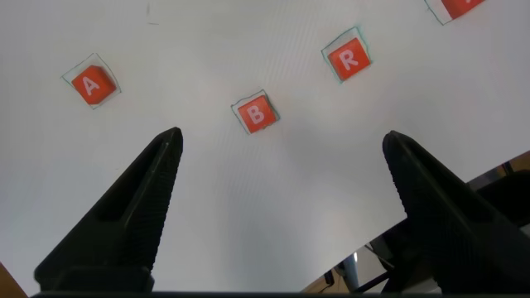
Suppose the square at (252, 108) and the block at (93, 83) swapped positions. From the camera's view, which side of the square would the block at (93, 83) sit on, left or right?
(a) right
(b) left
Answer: (a)
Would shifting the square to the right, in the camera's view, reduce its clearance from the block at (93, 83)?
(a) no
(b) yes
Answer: (a)
